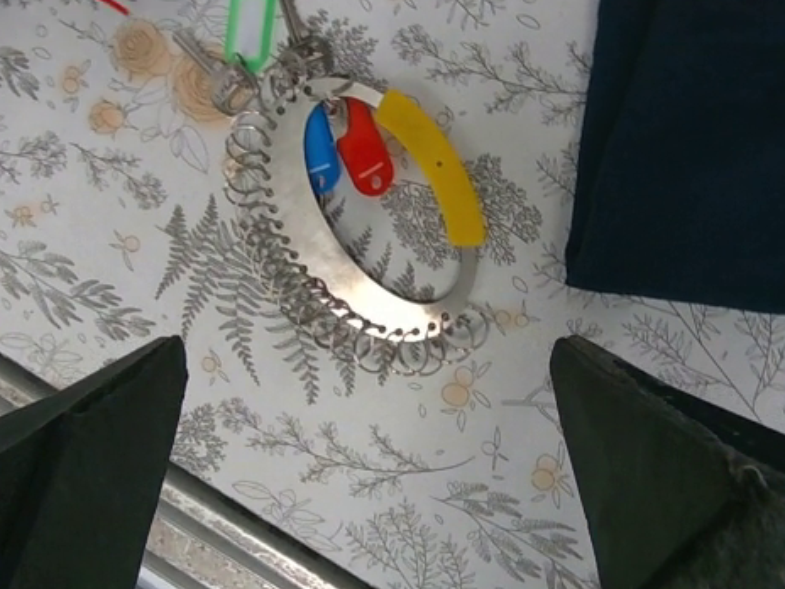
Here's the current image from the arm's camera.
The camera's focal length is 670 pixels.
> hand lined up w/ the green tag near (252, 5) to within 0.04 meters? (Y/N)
N
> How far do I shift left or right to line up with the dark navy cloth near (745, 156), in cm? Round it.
15 centimeters to the right
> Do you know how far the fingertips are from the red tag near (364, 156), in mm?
175 millimeters
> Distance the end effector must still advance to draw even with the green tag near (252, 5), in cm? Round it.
22 centimeters
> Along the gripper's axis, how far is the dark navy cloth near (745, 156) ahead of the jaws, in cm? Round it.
12 centimeters
